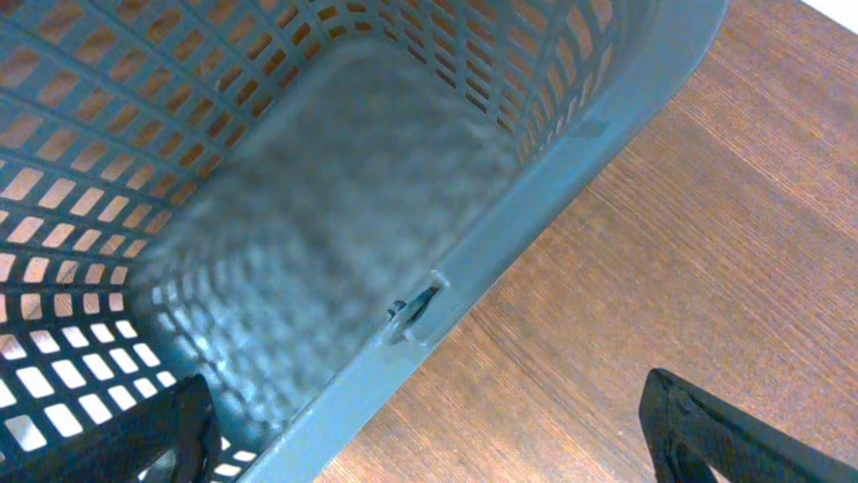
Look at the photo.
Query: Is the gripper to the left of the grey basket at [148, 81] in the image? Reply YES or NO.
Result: NO.
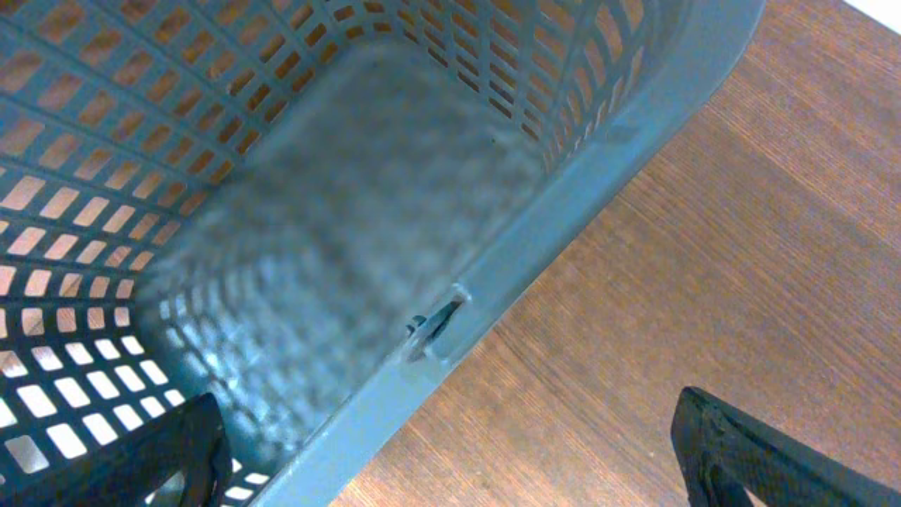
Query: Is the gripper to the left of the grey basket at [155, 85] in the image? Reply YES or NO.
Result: NO.
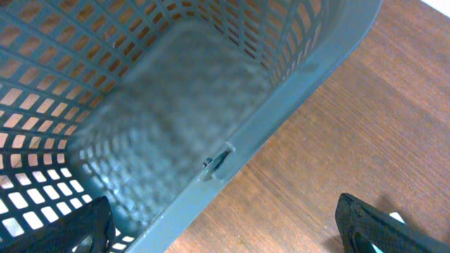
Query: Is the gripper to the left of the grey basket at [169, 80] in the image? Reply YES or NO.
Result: NO.
